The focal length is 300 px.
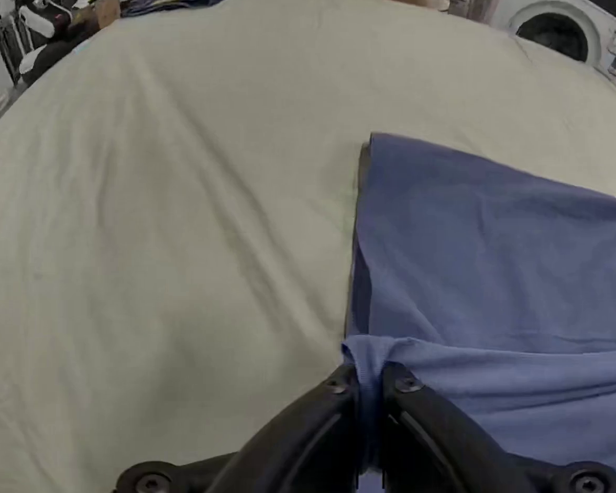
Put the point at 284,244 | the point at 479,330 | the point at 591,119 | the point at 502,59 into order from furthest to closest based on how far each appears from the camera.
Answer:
the point at 502,59 → the point at 591,119 → the point at 284,244 → the point at 479,330

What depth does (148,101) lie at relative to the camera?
28.5 centimetres

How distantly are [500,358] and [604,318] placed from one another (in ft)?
0.368

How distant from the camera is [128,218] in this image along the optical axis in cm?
20.6

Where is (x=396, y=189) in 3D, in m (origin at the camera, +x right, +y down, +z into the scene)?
(0.062, -0.040, 0.202)

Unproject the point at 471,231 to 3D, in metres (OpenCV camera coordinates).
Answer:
(0.109, -0.010, 0.179)

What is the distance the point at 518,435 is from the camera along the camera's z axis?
11.9 centimetres

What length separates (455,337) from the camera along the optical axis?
148 mm

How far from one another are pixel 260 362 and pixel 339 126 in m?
0.205

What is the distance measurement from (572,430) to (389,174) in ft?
0.729

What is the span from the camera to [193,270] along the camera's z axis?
0.606 feet

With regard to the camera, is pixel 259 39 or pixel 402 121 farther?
pixel 259 39

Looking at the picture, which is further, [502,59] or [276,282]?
[502,59]

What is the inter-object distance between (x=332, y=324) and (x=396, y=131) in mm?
186

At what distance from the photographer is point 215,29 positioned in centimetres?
39.9

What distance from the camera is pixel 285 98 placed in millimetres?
277

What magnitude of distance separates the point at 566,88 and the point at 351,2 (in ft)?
1.588

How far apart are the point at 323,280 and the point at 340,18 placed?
1.627ft

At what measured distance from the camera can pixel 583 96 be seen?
0.341m

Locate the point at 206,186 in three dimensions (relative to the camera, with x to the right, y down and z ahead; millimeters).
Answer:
(-78, -44, 218)

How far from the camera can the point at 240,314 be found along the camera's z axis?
170mm

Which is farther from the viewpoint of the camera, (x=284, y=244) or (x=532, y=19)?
(x=532, y=19)

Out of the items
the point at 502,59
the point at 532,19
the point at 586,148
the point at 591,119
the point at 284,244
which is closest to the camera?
the point at 284,244
